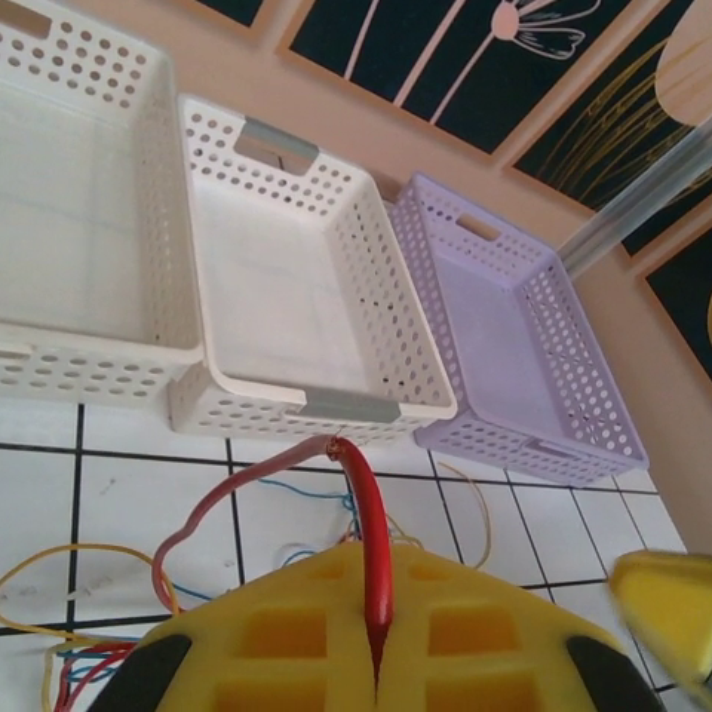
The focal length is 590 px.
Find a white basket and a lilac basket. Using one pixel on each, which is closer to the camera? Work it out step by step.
White basket: at (43, 273), depth ≈ 40.7 cm
Lilac basket: at (540, 408), depth ≈ 69.2 cm
Comparison: 40.7 < 69.2
Closer to the camera: white basket
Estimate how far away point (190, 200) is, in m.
0.411
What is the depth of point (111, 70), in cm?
50.4
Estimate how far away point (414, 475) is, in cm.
51.2
